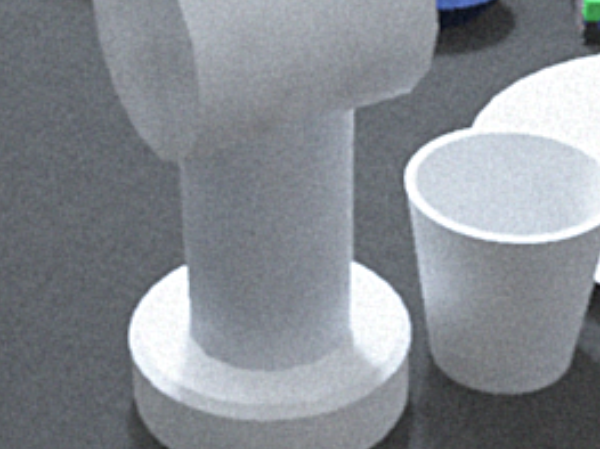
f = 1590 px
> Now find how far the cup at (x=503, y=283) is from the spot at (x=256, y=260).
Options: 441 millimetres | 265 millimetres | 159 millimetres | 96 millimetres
96 millimetres
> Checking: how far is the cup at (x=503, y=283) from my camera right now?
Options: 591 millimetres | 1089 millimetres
591 millimetres
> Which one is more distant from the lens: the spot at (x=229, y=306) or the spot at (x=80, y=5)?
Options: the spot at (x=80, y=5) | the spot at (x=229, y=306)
the spot at (x=80, y=5)
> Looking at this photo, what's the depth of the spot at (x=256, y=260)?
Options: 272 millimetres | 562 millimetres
562 millimetres
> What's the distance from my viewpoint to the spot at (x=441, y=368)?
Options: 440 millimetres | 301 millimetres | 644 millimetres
644 millimetres
